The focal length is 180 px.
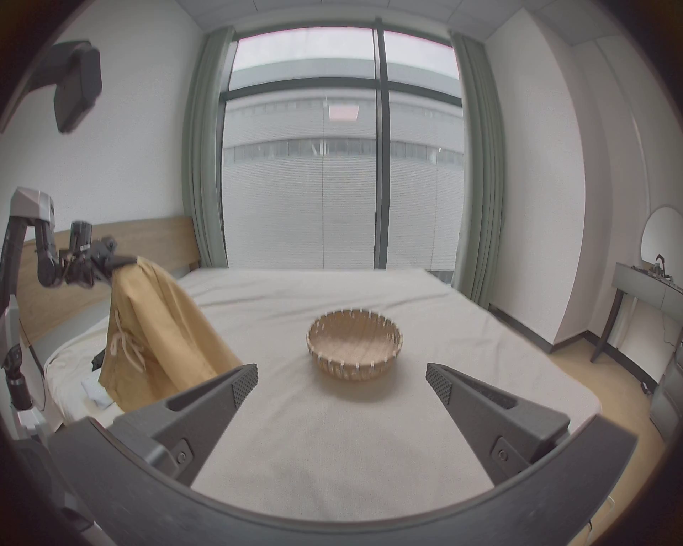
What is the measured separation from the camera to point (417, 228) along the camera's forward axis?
1.45 m

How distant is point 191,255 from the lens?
130.5cm

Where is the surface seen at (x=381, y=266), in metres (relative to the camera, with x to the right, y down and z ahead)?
(0.341, -0.062, 1.502)

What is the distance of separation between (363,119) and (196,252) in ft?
6.08

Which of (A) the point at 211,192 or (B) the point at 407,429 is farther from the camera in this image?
(A) the point at 211,192

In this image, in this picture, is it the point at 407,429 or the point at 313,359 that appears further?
the point at 313,359

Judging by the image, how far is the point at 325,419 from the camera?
32.7cm

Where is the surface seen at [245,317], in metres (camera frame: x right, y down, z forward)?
(-0.403, 0.189, 0.720)

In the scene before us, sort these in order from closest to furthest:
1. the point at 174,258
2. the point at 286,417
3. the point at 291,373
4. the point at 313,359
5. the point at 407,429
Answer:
the point at 407,429
the point at 286,417
the point at 291,373
the point at 313,359
the point at 174,258

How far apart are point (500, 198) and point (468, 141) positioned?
0.55m

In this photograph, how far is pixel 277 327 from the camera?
66.8cm

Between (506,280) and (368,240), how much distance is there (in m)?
1.29

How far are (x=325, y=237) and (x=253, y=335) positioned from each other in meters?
1.10

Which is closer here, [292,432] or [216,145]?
[292,432]

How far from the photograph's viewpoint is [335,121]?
128.7 cm

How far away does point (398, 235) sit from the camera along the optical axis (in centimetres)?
146.6

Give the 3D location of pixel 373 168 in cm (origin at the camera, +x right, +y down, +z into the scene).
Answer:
(27.7, -88.7, 142.4)

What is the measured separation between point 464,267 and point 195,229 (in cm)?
235.0

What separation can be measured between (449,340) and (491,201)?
1389 millimetres

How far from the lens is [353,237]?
157.6 centimetres

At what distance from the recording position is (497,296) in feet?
4.43

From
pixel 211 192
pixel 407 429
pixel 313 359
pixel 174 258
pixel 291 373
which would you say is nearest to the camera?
pixel 407 429

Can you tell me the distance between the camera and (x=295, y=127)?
4.213ft
